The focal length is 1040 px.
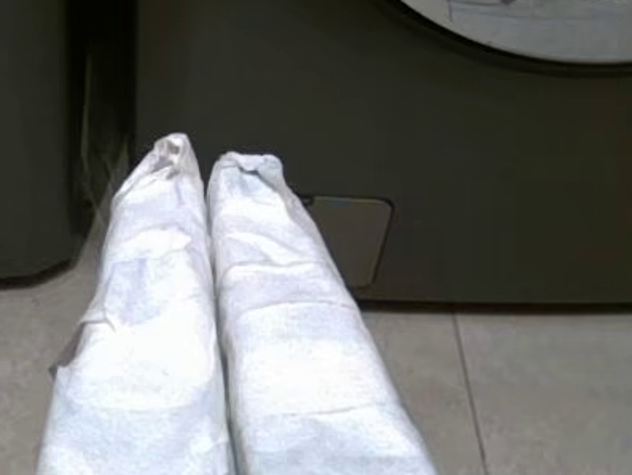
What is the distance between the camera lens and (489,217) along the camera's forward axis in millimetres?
928

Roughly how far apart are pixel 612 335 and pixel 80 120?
0.528 metres

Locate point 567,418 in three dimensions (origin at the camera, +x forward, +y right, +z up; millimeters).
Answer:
(953, 209, -156)

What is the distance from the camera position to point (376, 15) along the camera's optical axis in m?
0.772

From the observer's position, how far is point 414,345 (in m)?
0.987

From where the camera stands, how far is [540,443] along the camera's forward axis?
0.929 meters

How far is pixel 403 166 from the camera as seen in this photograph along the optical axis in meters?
0.876

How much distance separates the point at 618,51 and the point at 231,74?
0.278 metres

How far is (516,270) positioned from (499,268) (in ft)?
0.051

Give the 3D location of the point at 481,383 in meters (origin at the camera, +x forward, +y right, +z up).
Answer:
(0.965, 0.140, -0.129)

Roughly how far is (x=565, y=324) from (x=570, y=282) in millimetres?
51

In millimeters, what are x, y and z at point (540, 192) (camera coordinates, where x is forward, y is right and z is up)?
(914, 178, 37)

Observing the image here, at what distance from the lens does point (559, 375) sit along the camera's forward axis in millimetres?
985

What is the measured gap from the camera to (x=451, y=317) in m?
1.015

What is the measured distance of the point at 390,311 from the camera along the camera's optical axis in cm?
101.3

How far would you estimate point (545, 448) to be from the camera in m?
0.927
